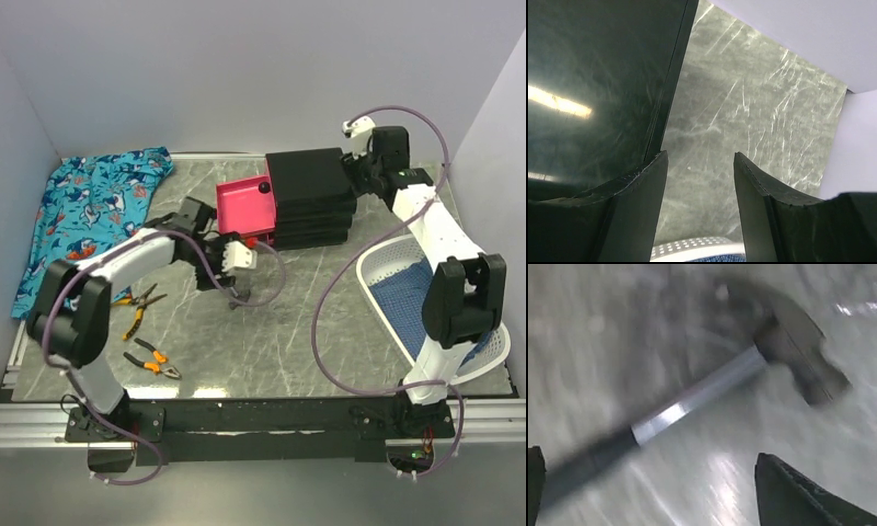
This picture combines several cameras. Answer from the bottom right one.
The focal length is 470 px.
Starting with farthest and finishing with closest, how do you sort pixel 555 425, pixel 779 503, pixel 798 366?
1. pixel 555 425
2. pixel 798 366
3. pixel 779 503

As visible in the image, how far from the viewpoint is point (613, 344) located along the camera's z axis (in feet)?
0.677

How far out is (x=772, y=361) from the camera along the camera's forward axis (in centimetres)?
19.3

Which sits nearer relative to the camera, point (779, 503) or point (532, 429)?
point (779, 503)

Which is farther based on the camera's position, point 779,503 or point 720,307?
point 720,307

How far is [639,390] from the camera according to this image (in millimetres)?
209

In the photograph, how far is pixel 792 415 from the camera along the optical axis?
202 millimetres

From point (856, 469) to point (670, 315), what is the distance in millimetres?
102

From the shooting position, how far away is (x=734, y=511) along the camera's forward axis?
0.214 meters

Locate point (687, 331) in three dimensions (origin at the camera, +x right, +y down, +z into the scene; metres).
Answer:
(-0.006, -0.027, 0.201)

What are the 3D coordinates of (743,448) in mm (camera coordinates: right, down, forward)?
(17, 24, 207)

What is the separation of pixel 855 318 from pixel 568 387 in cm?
12.7

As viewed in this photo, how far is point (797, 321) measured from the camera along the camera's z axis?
0.603 feet

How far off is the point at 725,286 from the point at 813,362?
0.156 feet

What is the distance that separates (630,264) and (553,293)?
0.038m

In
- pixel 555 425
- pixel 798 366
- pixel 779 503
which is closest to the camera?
pixel 779 503

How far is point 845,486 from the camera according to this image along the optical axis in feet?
0.672

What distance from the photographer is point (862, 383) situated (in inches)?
7.68

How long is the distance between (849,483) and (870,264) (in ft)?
0.293

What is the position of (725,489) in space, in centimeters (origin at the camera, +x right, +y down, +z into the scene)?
(1.0, 4.3, 21.2)

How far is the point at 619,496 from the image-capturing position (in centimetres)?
22.1

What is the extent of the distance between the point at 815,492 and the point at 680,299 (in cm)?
11.4
